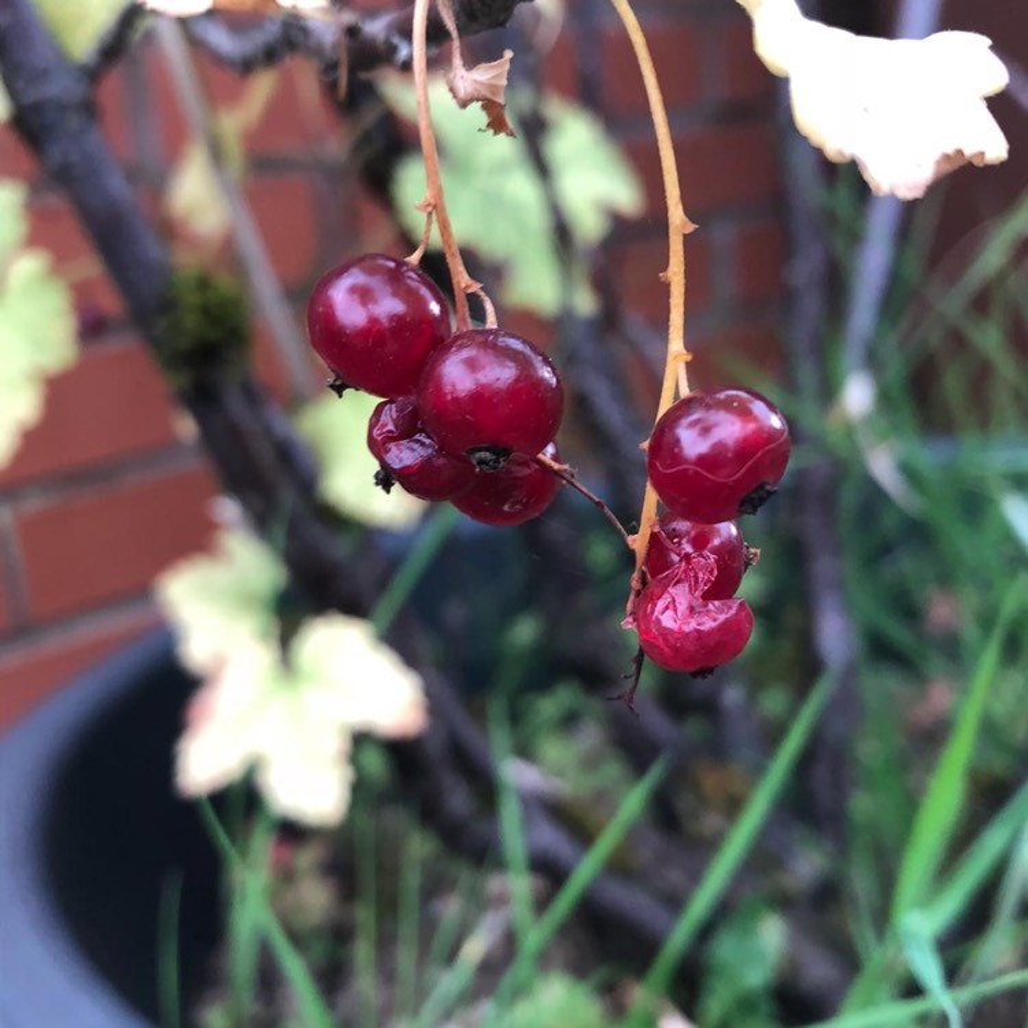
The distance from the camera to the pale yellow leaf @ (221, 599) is 209 mm.
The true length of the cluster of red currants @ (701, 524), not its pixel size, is 22 mm.
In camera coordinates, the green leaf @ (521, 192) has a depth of 218 mm.
